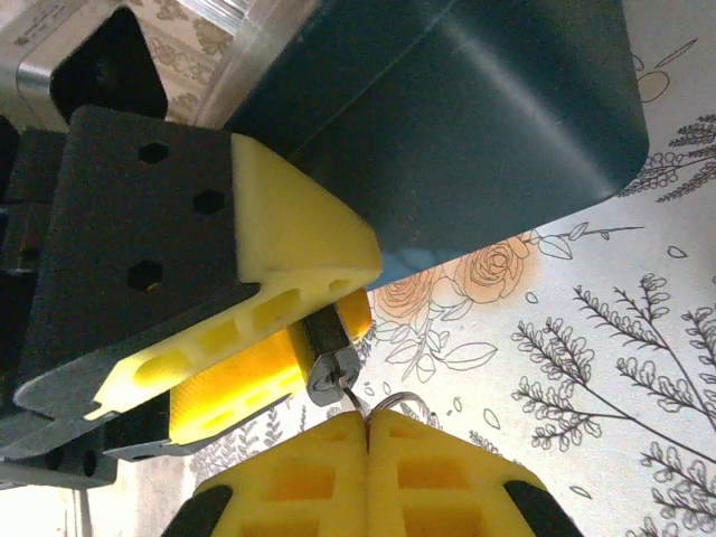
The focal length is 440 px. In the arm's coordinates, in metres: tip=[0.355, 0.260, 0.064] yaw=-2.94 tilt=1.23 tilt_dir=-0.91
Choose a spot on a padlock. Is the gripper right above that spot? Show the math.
Padlock: at (332, 360)
Going straight down, the gripper lands at: (366, 434)
Gap right in the picture ≈ -0.001 m
Gap up in the picture ≈ 0.015 m
Picture right, in the arm's axes = (cos(yaw), sin(yaw)) = (cos(-2.94), sin(-2.94)) = (-0.980, -0.200)
Picture up, in the arm's axes = (-sin(yaw), cos(yaw)) = (0.200, -0.980)
Move = gap right × picture right + gap up × picture up = -0.001 × (-0.980, -0.200) + 0.015 × (0.200, -0.980) = (0.004, -0.014) m
New position = tip + move = (0.355, 0.260) + (0.004, -0.014) = (0.359, 0.246) m
Length of the move = √(0.004² + (-0.014)²) = 0.015 m
Lined up (within 0.02 m)? 0.015 < 0.02, so yes
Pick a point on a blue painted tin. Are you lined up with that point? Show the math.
Blue painted tin: at (470, 123)
Going straight down, the gripper lands at: (366, 434)
Gap right in the picture ≈ 0.045 m
Gap up in the picture ≈ 0.048 m
Picture right, in the arm's axes = (cos(yaw), sin(yaw)) = (cos(-2.94), sin(-2.94)) = (-0.980, -0.200)
Picture up, in the arm's axes = (-sin(yaw), cos(yaw)) = (0.200, -0.980)
Move = gap right × picture right + gap up × picture up = 0.045 × (-0.980, -0.200) + 0.048 × (0.200, -0.980) = (-0.035, -0.056) m
New position = tip + move = (0.355, 0.260) + (-0.035, -0.056) = (0.320, 0.204) m
Length of the move = √((-0.035)² + (-0.056)²) = 0.066 m
Lined up (within 0.02 m)? 0.066 ≥ 0.02, so no
